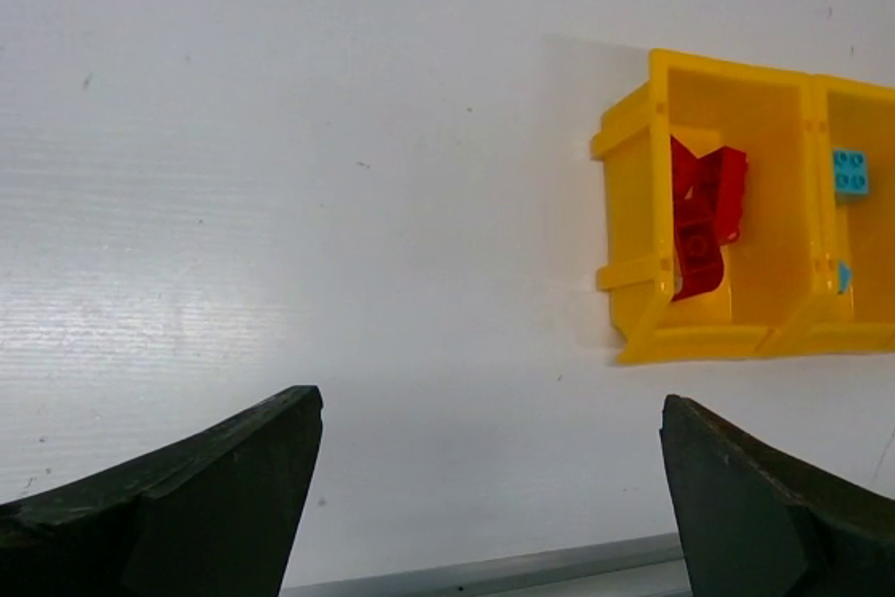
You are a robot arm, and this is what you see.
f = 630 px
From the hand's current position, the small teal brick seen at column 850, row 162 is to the right.
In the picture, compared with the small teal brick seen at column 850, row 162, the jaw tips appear lower.
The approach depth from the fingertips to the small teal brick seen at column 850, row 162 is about 30.4 centimetres.
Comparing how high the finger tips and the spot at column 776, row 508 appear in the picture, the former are higher.
